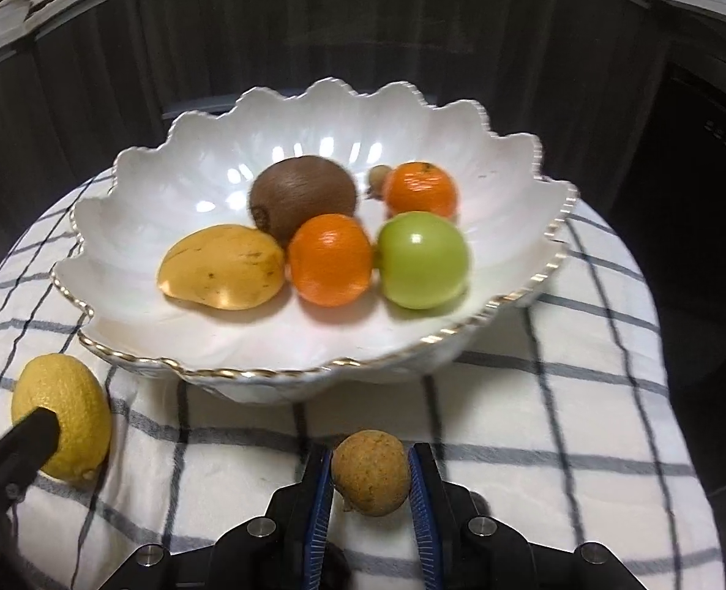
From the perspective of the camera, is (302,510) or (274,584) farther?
(302,510)

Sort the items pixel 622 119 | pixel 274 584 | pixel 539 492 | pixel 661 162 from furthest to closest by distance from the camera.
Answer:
pixel 622 119, pixel 661 162, pixel 539 492, pixel 274 584

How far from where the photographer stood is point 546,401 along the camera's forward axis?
6.58 inches

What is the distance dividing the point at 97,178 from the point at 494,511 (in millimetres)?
497

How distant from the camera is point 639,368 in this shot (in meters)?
0.179

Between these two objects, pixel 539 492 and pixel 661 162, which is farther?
pixel 661 162

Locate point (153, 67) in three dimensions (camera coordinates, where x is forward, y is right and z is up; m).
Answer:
(0.614, -0.441, 0.513)

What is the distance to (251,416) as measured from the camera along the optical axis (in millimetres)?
163

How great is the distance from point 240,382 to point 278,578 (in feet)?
0.179

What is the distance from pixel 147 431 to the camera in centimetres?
15.5

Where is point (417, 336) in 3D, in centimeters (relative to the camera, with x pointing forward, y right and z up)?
(17.7, 2.6, -1.9)

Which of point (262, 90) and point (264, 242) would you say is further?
point (262, 90)

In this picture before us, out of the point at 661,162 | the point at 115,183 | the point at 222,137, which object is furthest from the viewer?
the point at 661,162

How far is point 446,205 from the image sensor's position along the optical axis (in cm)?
22.3

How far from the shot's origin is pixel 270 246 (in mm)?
184

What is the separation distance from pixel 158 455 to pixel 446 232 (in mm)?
171

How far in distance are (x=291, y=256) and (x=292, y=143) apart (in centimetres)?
15.8

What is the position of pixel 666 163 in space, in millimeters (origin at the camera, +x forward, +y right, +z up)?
(473, 518, 258)

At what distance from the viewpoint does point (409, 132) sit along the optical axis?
28.4 centimetres

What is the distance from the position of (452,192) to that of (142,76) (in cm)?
79.9

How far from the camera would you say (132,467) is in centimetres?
14.1

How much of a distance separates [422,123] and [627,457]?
268 mm

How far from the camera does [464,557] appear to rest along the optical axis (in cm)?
6.0
